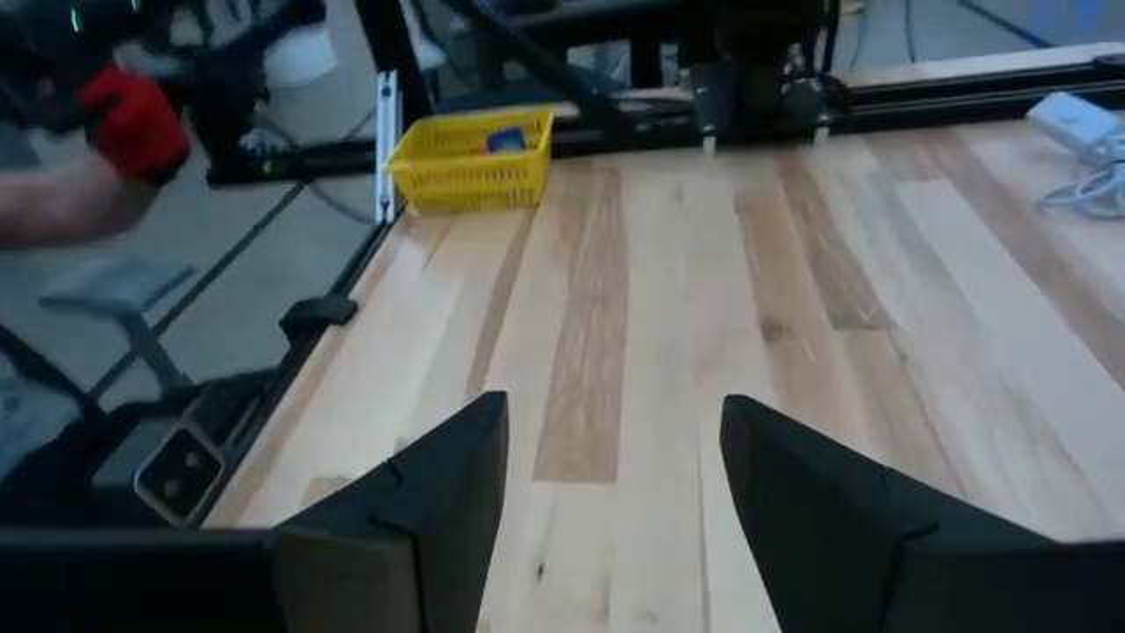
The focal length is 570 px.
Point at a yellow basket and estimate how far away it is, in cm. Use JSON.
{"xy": [454, 178], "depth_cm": 52.7}
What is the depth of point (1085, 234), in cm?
39.5
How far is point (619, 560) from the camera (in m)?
0.264
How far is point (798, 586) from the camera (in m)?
0.078
